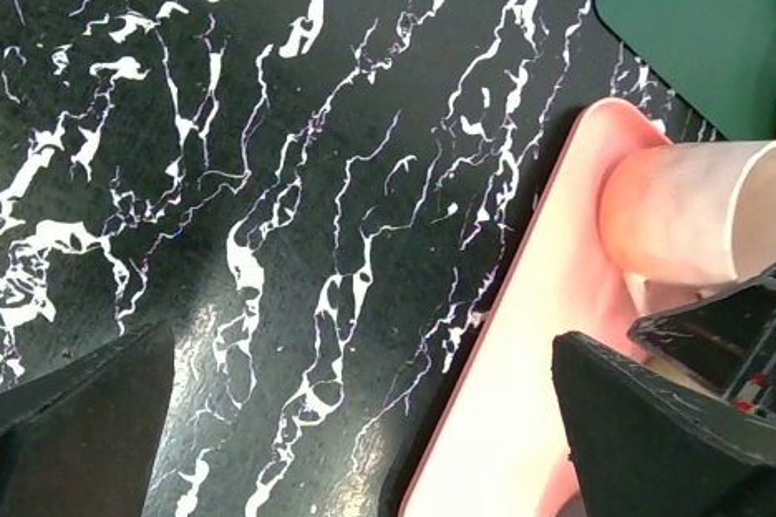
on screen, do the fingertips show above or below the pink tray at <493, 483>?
above
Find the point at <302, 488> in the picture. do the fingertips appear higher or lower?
higher
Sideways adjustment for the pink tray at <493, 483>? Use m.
right by 0.07m
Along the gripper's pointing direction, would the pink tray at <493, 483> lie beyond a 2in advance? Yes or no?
yes
